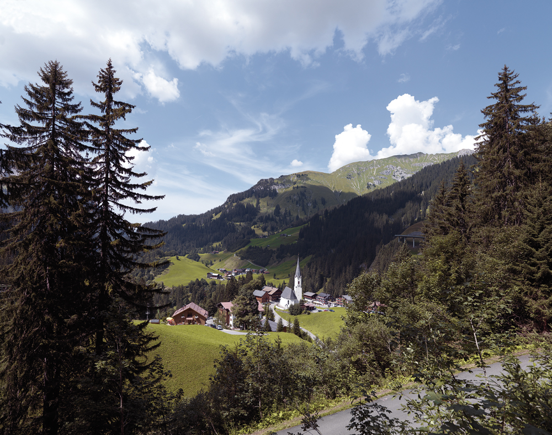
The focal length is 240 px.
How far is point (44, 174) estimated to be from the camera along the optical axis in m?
12.4

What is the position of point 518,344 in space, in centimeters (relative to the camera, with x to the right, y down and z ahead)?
(1349, 709, 1314)

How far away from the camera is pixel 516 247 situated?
16406 mm

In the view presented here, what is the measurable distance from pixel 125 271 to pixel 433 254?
2605 centimetres

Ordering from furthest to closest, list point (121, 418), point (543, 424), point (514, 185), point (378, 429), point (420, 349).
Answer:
point (514, 185) > point (121, 418) > point (420, 349) > point (378, 429) > point (543, 424)

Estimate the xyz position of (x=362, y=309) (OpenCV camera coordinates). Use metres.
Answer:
(9.01, 9.52, 24.42)

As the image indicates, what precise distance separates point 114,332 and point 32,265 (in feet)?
18.6

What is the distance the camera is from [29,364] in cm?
1110

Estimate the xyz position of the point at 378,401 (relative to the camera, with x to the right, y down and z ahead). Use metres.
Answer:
(5.22, 9.33, 11.95)

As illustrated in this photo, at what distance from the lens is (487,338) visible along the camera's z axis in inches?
234

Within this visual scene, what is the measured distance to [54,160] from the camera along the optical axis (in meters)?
12.7

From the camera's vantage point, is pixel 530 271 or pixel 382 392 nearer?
pixel 382 392

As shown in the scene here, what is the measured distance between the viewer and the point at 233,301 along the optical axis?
77062mm

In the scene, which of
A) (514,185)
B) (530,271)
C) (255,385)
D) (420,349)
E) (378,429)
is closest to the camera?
(378,429)

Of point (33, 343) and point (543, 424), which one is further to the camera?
point (33, 343)

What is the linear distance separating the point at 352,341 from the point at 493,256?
1340 cm

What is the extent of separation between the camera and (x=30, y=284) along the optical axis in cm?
1135

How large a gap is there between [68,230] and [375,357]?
2224 centimetres

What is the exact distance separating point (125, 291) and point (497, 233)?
3047 centimetres

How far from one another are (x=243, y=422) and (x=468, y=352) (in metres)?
12.6

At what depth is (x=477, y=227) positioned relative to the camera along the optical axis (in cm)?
2644

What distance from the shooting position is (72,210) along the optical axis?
43.4 feet

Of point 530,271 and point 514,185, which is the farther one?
point 514,185
